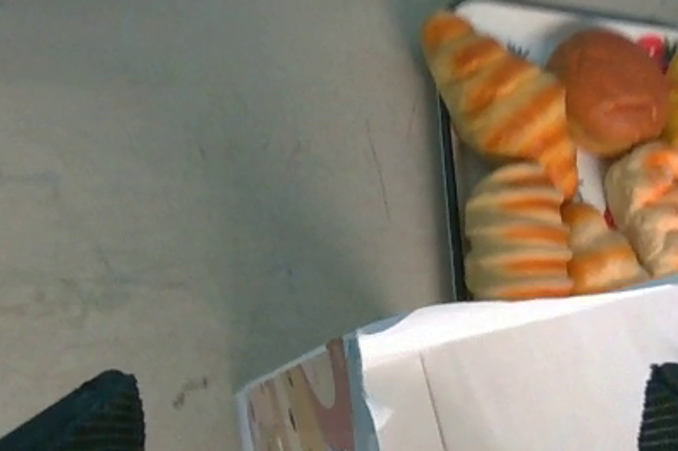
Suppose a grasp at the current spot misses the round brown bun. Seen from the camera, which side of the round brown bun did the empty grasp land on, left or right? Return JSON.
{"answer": "left"}
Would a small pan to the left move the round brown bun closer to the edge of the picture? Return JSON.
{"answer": "yes"}
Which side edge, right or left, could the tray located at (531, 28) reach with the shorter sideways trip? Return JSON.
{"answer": "right"}
